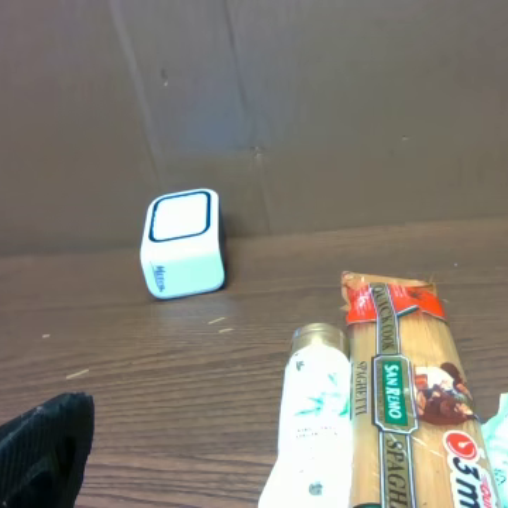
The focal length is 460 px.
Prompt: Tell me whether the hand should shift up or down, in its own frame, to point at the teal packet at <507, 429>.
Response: down

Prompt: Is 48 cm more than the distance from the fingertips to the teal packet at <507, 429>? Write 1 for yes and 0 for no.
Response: 1

